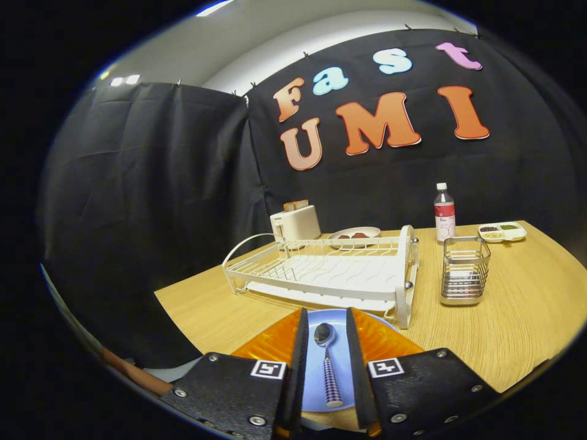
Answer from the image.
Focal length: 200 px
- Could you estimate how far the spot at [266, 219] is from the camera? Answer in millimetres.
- Looks like 1236 mm.
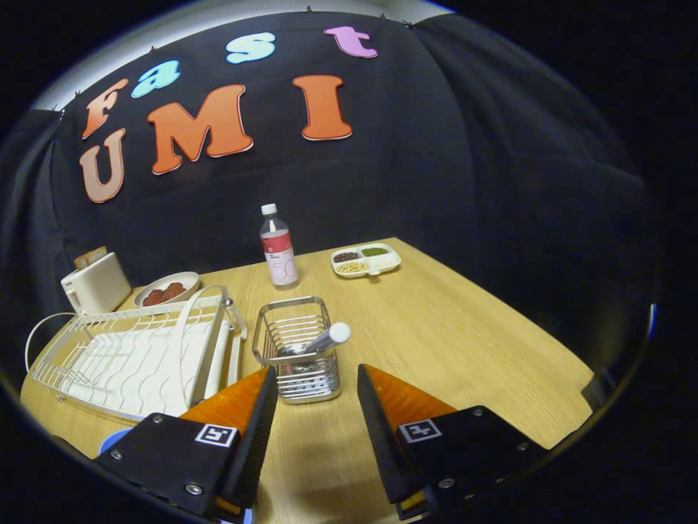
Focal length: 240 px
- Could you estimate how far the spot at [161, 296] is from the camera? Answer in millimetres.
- Looks like 440 mm.
